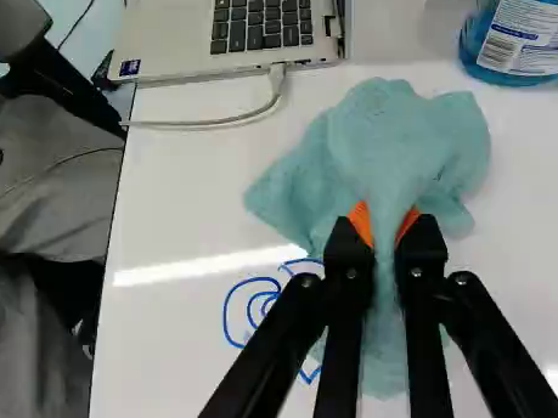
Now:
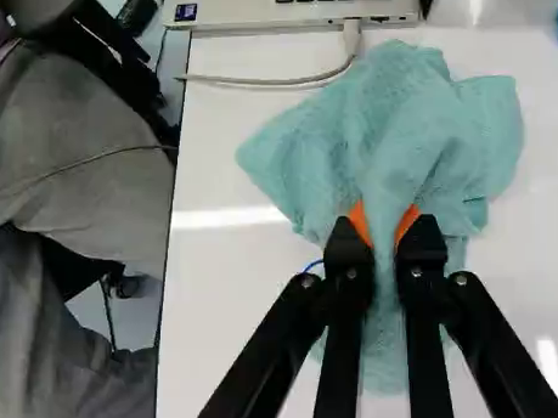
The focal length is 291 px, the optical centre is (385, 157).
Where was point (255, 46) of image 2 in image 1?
[192, 92]
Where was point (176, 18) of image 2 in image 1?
[121, 73]
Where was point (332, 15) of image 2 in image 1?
[260, 61]
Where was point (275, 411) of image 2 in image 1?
on the gripper
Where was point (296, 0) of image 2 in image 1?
[228, 51]
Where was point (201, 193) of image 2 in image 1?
[136, 226]
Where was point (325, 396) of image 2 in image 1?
on the gripper
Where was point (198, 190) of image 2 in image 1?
[134, 222]
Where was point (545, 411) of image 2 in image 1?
on the gripper
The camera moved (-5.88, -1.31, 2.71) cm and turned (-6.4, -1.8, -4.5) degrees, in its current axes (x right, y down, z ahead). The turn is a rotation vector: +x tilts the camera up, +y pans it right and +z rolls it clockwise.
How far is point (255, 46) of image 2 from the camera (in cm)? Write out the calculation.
Same point in image 1: (192, 92)
Lens distortion: small
Without the rotation = (192, 92) rotated by (6.4, 1.8, 4.5) degrees = (206, 44)
Shift in x = 206 − 255 = -49 px
Pixels from centre = 206 − 385 = -179 px
Depth = (focal length × move right − pixels from centre × move ahead) / shift = (291 × (-5.88) − (-179) × 2.71) / (-49) = (-1711.08 − (-485.09)) / (-49) = -1225.99 / (-49) = 25.0 cm
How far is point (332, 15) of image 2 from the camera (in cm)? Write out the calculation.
Same point in image 1: (260, 61)
Lens distortion: small
Without the rotation = (260, 61) rotated by (6.4, 1.8, 4.5) degrees = (275, 15)
Shift in x = 275 − 332 = -57 px
Pixels from centre = 275 − 385 = -110 px
Depth = (focal length × move right − pixels from centre × move ahead) / shift = (291 × (-5.88) − (-110) × 2.71) / (-57) = (-1711.08 − (-298.1)) / (-57) = -1412.98 / (-57) = 24.8 cm
